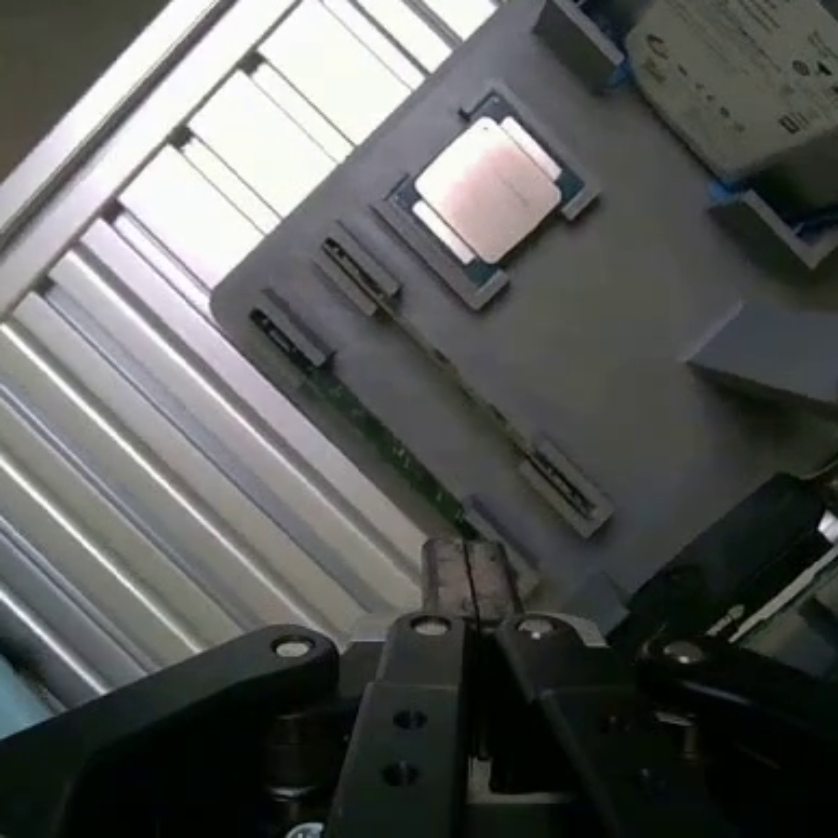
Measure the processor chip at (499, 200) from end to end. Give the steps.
True size ≈ 4.2 cm
Edge pixels: (450, 148), (530, 233)
Apparent size = sqrt((530 - 450)^2 + (233 - 148)^2) = 117 px
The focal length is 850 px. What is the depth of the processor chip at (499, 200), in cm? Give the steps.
Depth = focal length * true size / apparent size = 850 * 4.2 / 117 = 30.5 cm
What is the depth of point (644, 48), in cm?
27.9
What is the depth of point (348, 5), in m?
0.33
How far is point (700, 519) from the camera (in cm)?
32.0
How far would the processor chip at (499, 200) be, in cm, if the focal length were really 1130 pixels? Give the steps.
Depth = focal length * true size / apparent size = 1130 * 4.2 / 117 = 40.6 cm
